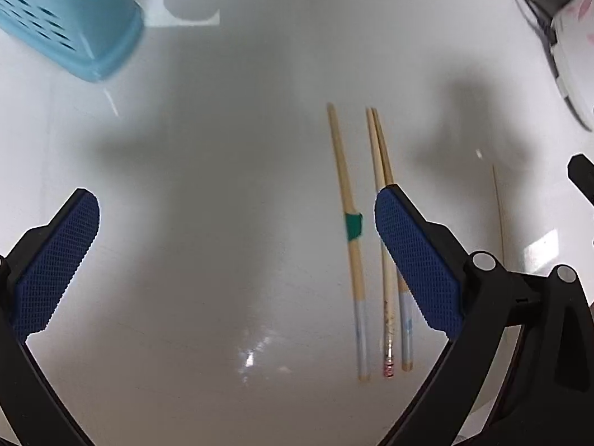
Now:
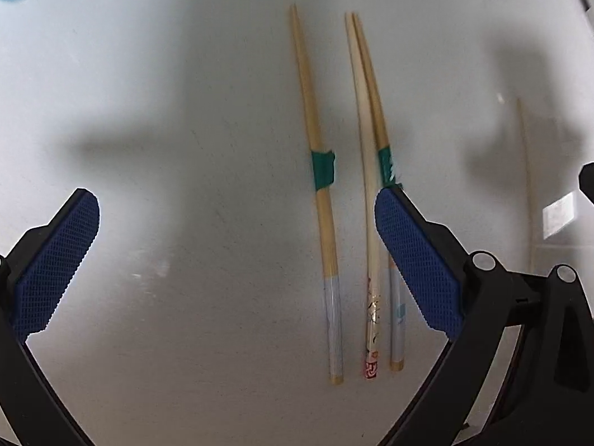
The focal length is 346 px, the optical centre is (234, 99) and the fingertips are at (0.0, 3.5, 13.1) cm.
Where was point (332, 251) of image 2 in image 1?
[361, 283]
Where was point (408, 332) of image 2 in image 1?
[415, 339]
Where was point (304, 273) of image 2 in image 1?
[339, 299]
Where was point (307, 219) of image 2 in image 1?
[341, 260]
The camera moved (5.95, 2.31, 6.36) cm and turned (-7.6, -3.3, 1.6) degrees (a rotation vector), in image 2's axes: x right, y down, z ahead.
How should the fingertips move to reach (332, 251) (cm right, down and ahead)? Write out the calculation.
Same point in image 1: (361, 283)
Lens distortion: too large to triangulate
Depth by eye ≈ 17.5 cm
Right of the camera ≈ 5.5 cm
Down from the camera ≈ 8.5 cm
Offset = (right, down, depth) − fingertips = (5.5, 8.5, 17.5) − (0.0, 3.5, 13.1) = (5.5, 5.0, 4.4) cm
Between the fingers? no
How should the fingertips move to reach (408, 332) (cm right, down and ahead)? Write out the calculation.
Same point in image 1: (415, 339)
Lens distortion: too large to triangulate
Depth by eye ≈ 16.3 cm
Right of the camera ≈ 11.1 cm
Down from the camera ≈ 14.9 cm
Offset = (right, down, depth) − fingertips = (11.1, 14.9, 16.3) − (0.0, 3.5, 13.1) = (11.1, 11.4, 3.2) cm
Between the fingers? no
